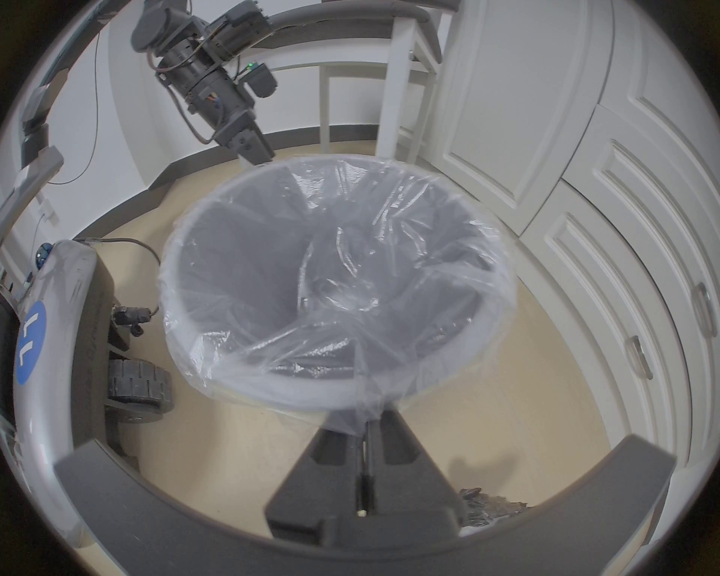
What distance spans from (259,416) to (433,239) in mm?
316

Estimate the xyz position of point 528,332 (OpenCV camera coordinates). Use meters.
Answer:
(0.376, 0.098, 0.345)

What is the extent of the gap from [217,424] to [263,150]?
372 mm

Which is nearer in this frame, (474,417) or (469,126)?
(474,417)

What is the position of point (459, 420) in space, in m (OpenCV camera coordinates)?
(0.155, 0.207, 0.248)

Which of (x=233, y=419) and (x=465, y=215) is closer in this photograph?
(x=465, y=215)

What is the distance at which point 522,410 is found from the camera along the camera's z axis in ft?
0.826

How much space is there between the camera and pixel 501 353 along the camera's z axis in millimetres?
316

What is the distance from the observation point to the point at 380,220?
182 mm

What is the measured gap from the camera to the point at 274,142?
813mm

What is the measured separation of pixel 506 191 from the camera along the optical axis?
39.0 centimetres

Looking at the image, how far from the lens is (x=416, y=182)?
0.151m

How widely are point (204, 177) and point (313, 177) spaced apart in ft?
3.027

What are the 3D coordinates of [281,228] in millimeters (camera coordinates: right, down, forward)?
(-81, -62, 187)

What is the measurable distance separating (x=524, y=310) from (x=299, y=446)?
0.527 metres

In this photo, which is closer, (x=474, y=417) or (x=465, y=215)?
(x=465, y=215)

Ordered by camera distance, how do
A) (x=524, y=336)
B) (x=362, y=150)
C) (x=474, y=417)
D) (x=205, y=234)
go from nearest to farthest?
(x=205, y=234) → (x=474, y=417) → (x=524, y=336) → (x=362, y=150)

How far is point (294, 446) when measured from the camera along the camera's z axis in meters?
0.214

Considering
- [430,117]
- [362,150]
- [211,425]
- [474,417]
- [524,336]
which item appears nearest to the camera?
[211,425]

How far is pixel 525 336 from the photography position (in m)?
0.339

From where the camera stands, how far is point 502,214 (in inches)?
16.67

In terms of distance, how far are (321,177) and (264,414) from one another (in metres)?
0.313

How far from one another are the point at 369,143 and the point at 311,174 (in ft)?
3.437
